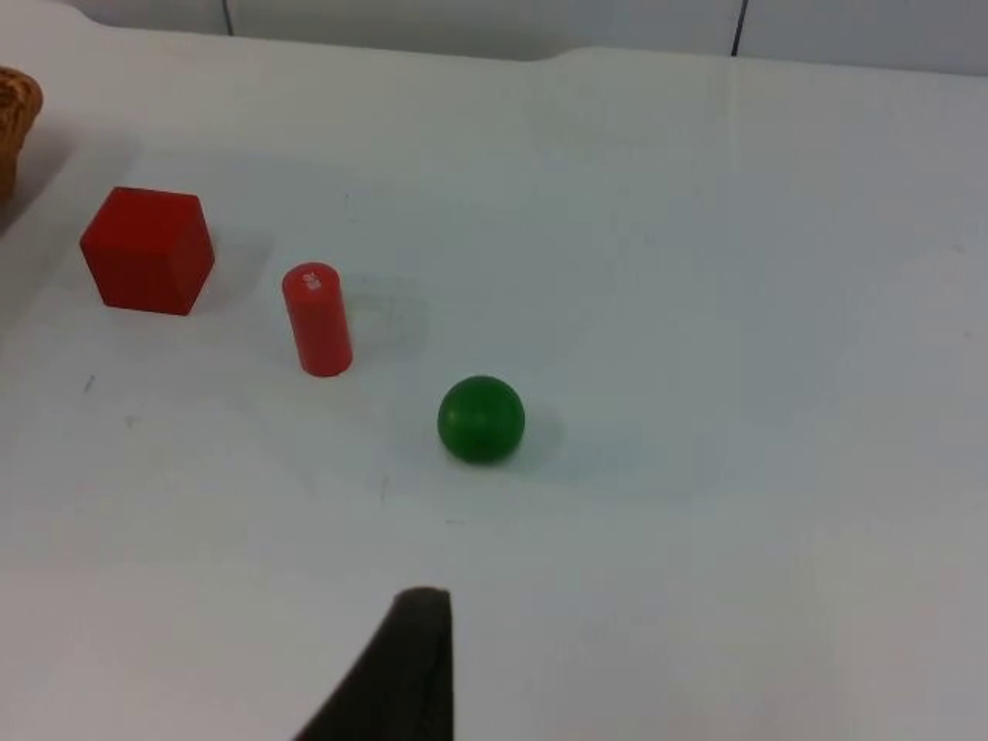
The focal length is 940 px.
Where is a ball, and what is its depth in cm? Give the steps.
Location: (480, 419)
Endpoints: (437, 420), (525, 420)
Apparent size = 525 - 437 = 88 px
Physical size ≈ 4.3 cm
Depth = focal length × physical size / apparent size = 940 × 4.3 / 88 = 45.9 cm
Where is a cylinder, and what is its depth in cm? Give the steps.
Location: (317, 320)
Endpoints: (290, 326), (347, 312)
Apparent size = √((347 - 290)² + (326 - 312)²) = 59 px
Physical size ≈ 3.0 cm
Depth = focal length × physical size / apparent size = 940 × 3.0 / 59 = 47.8 cm
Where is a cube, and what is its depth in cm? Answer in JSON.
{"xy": [147, 252], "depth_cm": 50.4}
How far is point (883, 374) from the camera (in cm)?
51.4
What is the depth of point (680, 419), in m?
0.493
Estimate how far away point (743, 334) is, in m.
0.533
